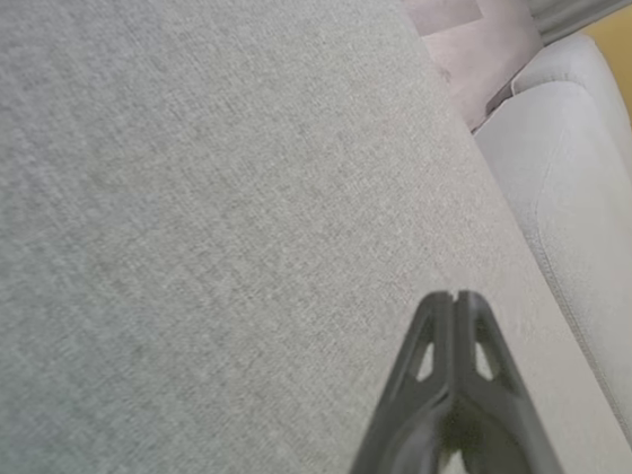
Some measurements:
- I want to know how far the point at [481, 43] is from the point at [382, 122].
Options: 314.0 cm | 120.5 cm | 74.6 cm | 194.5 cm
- 194.5 cm
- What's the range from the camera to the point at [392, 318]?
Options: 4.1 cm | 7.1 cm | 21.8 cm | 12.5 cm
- 21.8 cm
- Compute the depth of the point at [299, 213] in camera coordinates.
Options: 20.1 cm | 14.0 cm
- 20.1 cm
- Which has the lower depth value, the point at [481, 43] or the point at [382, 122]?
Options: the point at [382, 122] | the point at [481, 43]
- the point at [382, 122]
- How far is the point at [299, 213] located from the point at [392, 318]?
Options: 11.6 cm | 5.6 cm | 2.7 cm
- 5.6 cm
